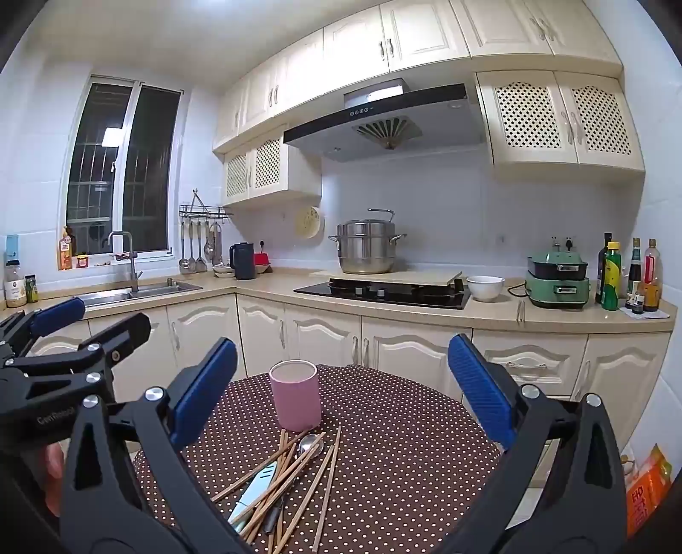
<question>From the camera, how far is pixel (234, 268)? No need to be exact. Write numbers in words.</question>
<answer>one hundred fifty-six centimetres</answer>
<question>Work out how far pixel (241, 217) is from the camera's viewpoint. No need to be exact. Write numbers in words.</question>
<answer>two hundred three centimetres</answer>
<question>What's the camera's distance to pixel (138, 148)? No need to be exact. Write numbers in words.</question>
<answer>one hundred thirty-one centimetres</answer>
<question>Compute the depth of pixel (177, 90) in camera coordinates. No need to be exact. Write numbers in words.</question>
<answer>one hundred forty-three centimetres</answer>
